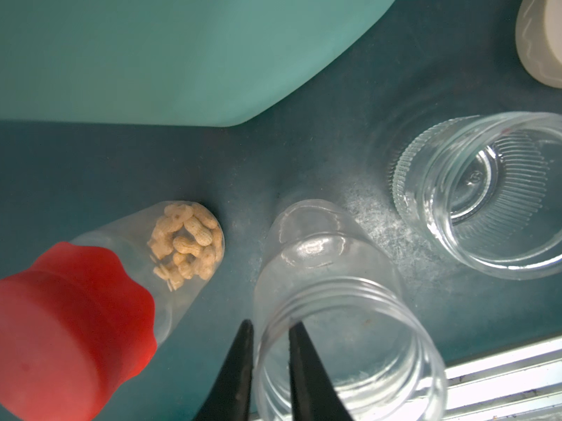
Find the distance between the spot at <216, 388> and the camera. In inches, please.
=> 2.5 in
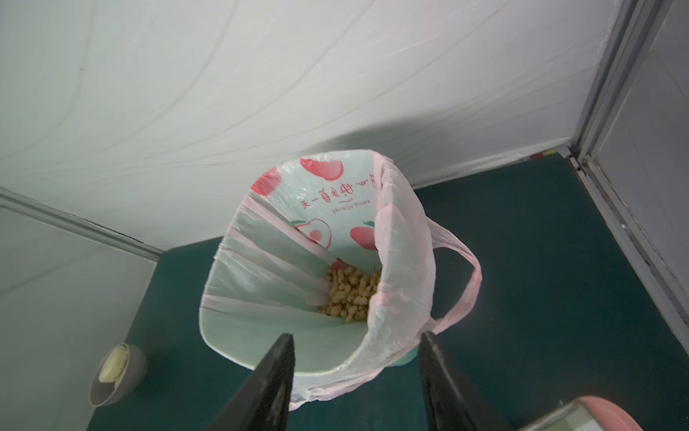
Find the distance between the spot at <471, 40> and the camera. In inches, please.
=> 13.2 in
